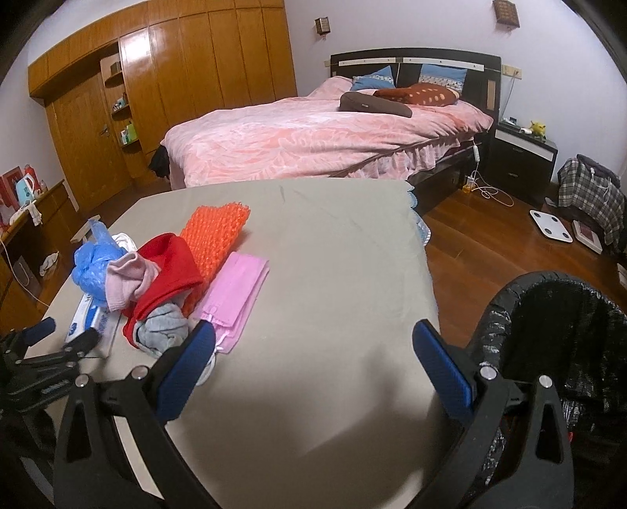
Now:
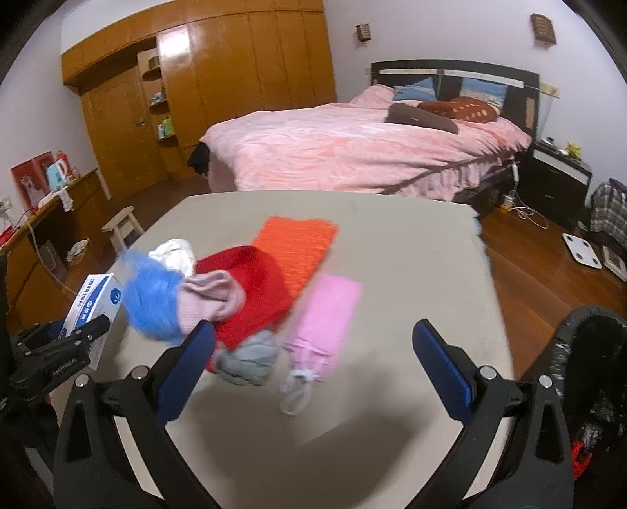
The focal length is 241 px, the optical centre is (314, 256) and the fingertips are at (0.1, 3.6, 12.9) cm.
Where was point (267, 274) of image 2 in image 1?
[176, 254]
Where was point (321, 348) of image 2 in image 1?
[221, 320]
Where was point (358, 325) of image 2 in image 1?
[264, 299]
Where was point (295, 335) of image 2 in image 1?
[202, 310]
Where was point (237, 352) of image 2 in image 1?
[146, 324]
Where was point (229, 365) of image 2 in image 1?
[144, 337]
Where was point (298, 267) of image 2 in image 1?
[210, 249]
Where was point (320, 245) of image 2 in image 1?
[231, 227]
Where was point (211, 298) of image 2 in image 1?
[130, 278]
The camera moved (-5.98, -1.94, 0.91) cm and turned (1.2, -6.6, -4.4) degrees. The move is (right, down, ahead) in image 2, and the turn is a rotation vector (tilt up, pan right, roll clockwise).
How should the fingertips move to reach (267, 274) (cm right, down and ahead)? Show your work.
In image 1: (176, 254)
Lens distortion: too large to triangulate
Depth ≈ 18.5 cm
Right of the camera = (x − centre x) × depth ÷ focal length = (267 − 314) × 18.5 ÷ 241 = -3.6 cm
Down from the camera = (y − centre y) × depth ÷ focal length = (274 − 256) × 18.5 ÷ 241 = 1.4 cm
Offset = (right, down, depth) − fingertips = (-3.6, 1.4, 18.5) − (0.1, 3.6, 12.9) = (-3.7, -2.2, 5.6) cm
Would closing now pinch that exact spot? no
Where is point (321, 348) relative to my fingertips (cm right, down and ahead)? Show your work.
In image 1: (221, 320)
Lens distortion: too large to triangulate
Depth ≈ 16.8 cm
Right of the camera ≈ 0.5 cm
Down from the camera ≈ 6.8 cm
Offset = (right, down, depth) − fingertips = (0.5, 6.8, 16.8) − (0.1, 3.6, 12.9) = (0.4, 3.2, 3.9) cm
Would closing now pinch that exact spot? no
